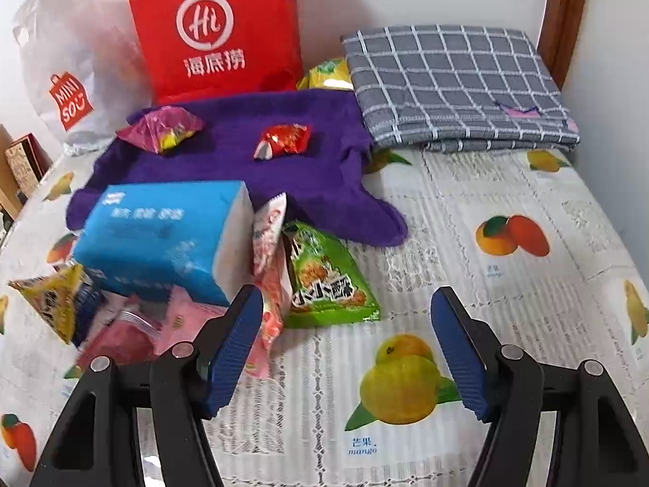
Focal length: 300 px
Input: the purple towel at pixel (330, 172) vs the grey checked cloth at pixel (442, 87), which is further away
Output: The grey checked cloth.
Input: How far does the small red candy packet at pixel (278, 140) lie from the point of view of this shot?
Output: 0.319m.
Input: what is distance of the red paper bag at pixel (212, 5) to the camera
Output: 0.290m.
Input: Estimate the true distance between the purple towel at pixel (330, 172) and the grey checked cloth at pixel (442, 87).
Output: 0.209m.
